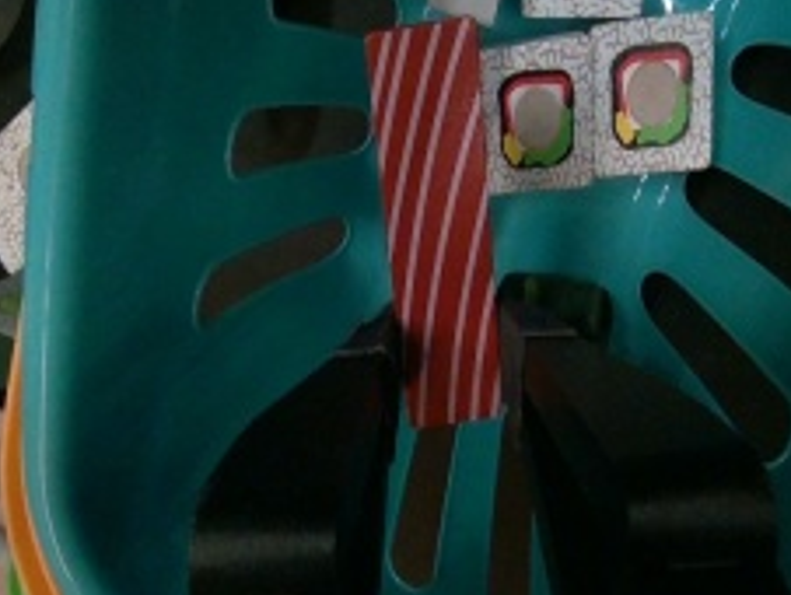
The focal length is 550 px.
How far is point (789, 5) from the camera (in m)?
0.16
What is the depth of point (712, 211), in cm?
18.9
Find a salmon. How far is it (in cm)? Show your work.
Pixel: (439, 201)
Opposite edges: (386, 228), (487, 219)
Size in pixels = sqrt((487 - 386)**2 + (228 - 219)**2) = 101 px
Physical size ~ 2.3 cm
Depth = focal length * physical size / size in pixels = 550 * 2.3 / 101 = 12.5 cm
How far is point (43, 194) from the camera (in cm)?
9.4
